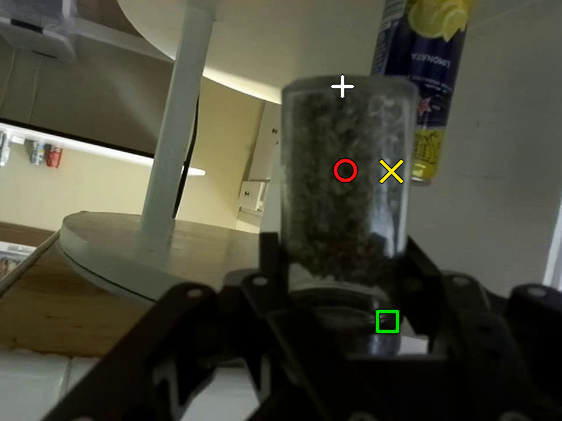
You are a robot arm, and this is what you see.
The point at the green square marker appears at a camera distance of 139 mm.
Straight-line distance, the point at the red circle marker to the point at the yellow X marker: 15 mm.
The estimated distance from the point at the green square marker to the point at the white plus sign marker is 75 mm.
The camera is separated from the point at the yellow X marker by 135 mm.
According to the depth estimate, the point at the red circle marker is 132 mm from the camera.
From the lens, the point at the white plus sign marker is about 129 mm away.
